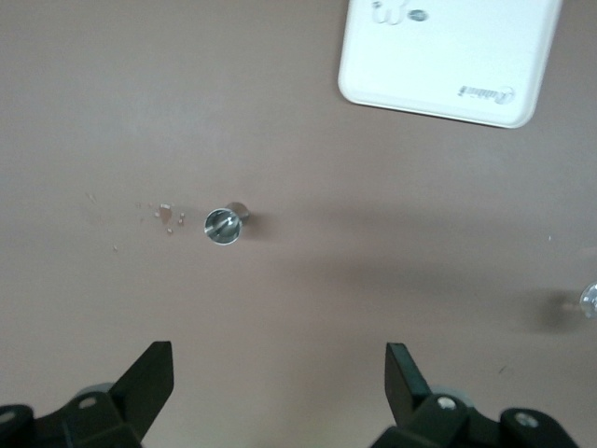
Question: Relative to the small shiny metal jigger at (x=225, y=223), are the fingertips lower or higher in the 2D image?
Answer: lower

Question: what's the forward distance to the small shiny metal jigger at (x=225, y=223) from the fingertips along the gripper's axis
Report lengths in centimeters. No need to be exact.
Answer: 31

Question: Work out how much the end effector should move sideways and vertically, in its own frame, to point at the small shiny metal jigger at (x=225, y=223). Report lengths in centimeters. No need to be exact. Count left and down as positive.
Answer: +9, -4

